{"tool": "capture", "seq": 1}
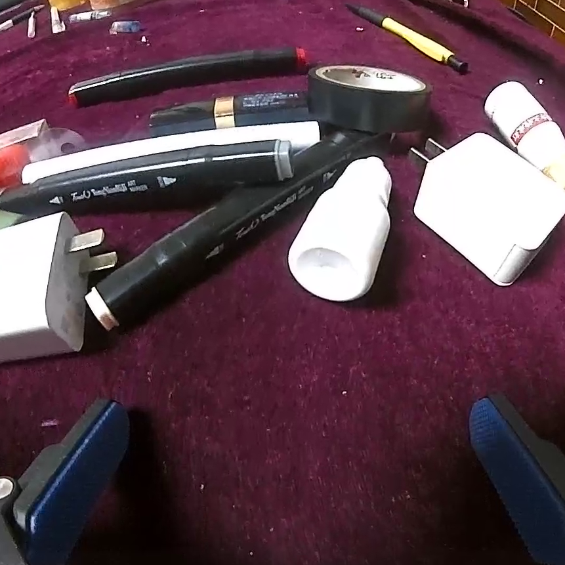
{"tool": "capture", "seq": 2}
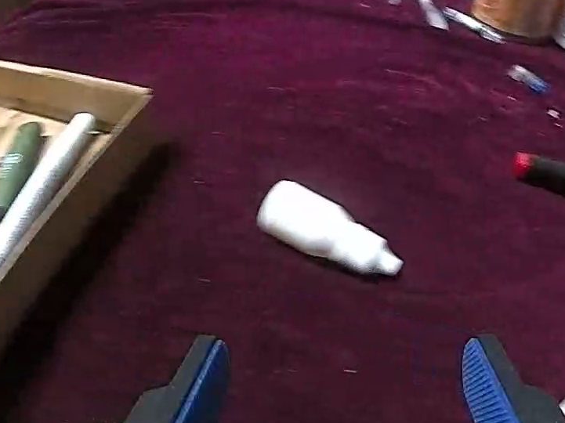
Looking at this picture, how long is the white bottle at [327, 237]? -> 0.072 m
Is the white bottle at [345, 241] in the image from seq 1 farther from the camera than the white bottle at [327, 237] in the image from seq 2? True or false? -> False
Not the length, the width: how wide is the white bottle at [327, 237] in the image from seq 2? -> 0.026 m
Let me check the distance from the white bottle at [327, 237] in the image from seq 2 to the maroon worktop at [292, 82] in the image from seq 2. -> 0.158 m
